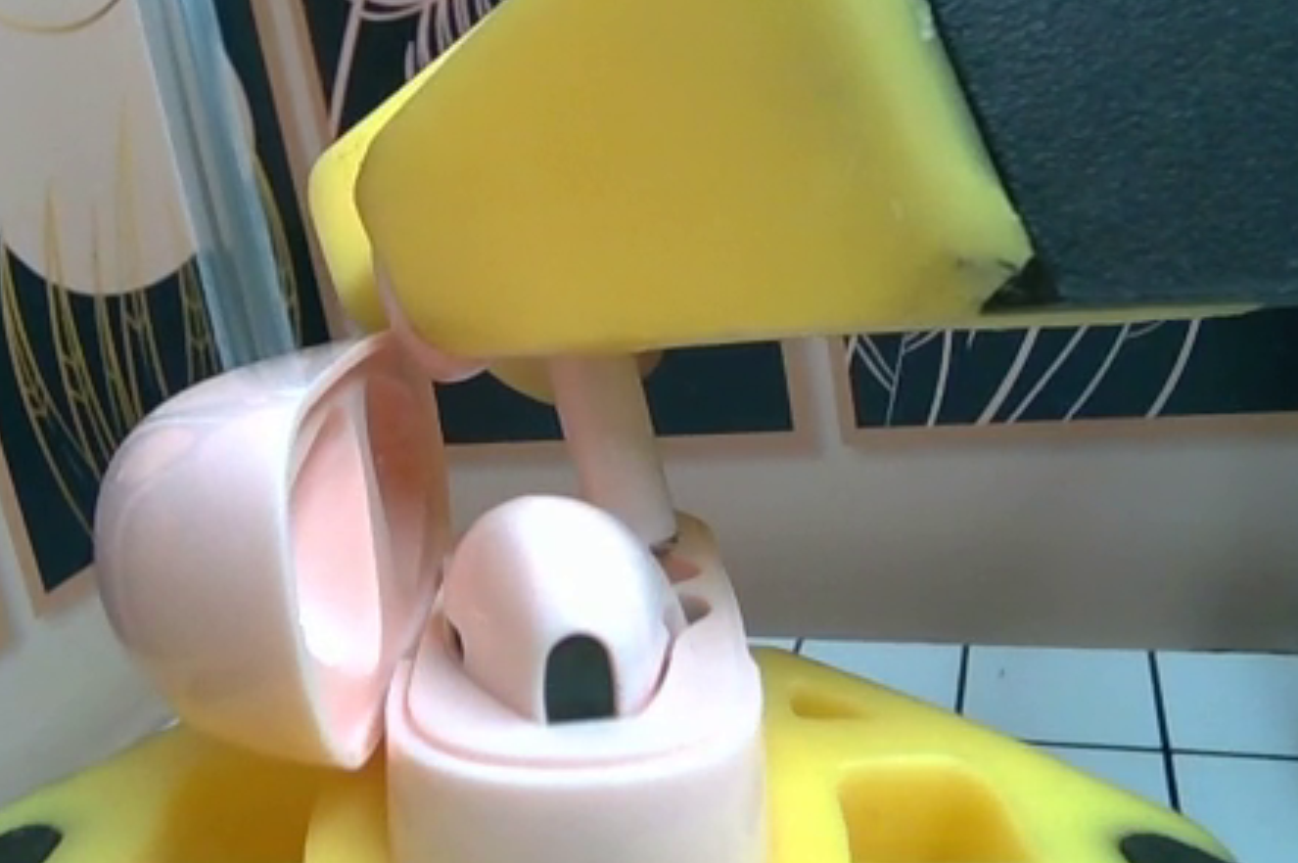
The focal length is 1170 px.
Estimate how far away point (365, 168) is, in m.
0.08
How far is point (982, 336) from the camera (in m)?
0.72
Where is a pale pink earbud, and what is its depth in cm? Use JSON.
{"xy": [562, 612], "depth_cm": 6.1}
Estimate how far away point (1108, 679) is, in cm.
63.2
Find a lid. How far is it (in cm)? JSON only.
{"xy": [274, 506], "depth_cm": 6.2}
